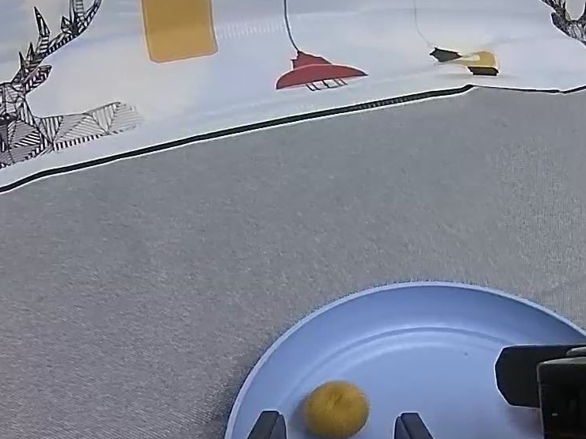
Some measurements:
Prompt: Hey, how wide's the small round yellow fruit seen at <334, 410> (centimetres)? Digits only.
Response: 2.8

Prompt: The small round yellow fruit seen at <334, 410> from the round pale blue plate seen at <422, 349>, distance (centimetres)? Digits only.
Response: 6.6

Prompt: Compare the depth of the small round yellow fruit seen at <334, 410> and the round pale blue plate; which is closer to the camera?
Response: small round yellow fruit

